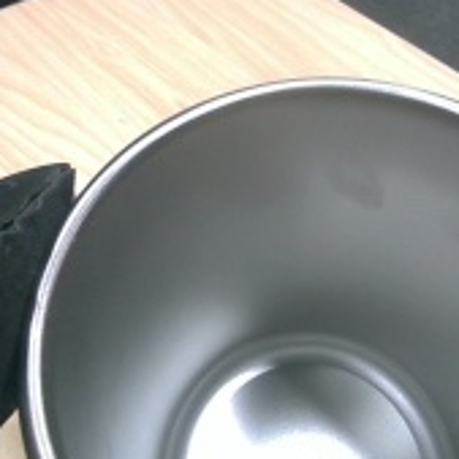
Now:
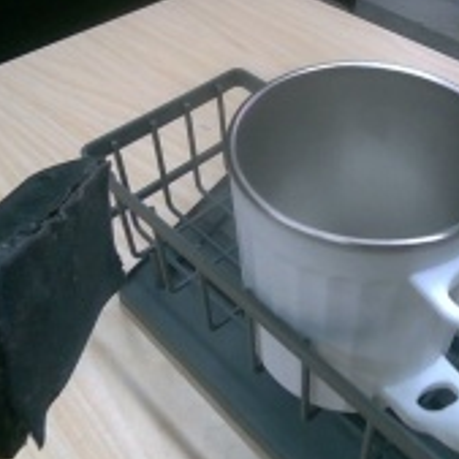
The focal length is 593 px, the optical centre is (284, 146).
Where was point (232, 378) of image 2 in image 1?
out of view
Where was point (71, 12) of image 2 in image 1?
out of view
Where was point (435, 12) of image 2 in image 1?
out of view
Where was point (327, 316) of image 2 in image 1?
out of view
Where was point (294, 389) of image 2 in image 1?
out of view
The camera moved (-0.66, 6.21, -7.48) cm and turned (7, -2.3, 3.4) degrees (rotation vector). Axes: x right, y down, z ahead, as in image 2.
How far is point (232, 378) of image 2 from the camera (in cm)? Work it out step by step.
In image 1: out of view, so can't triangulate
Depth ≈ 26.1 cm
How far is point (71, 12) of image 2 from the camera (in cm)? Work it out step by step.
In image 1: out of view, so can't triangulate
Depth ≈ 98.9 cm
